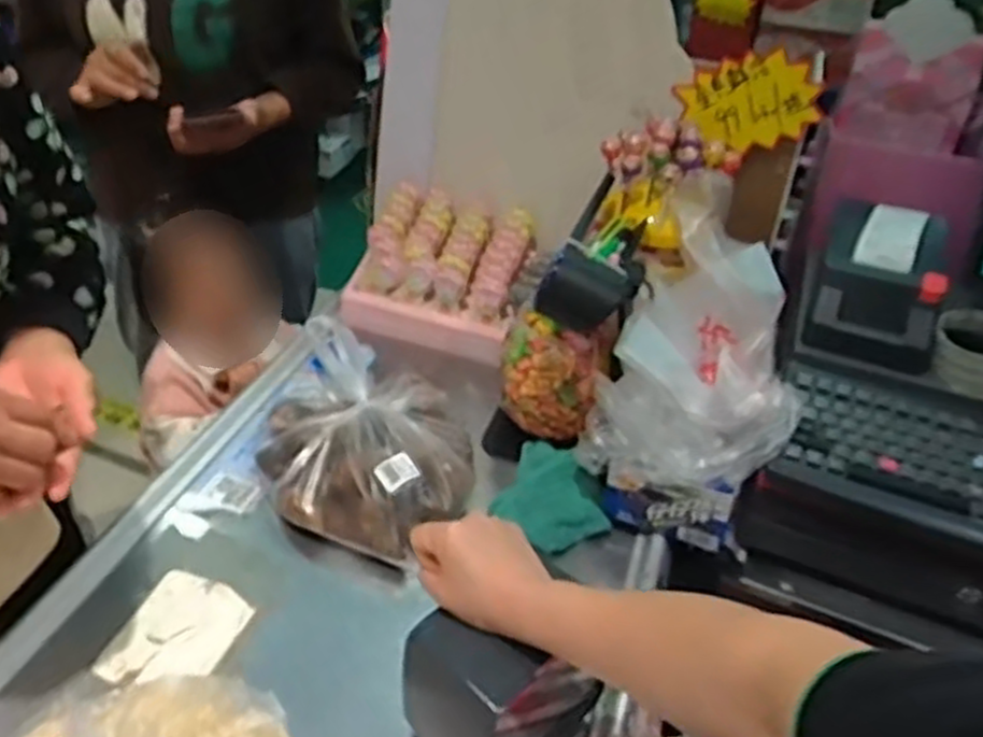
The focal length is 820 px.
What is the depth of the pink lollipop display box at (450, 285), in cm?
115.5
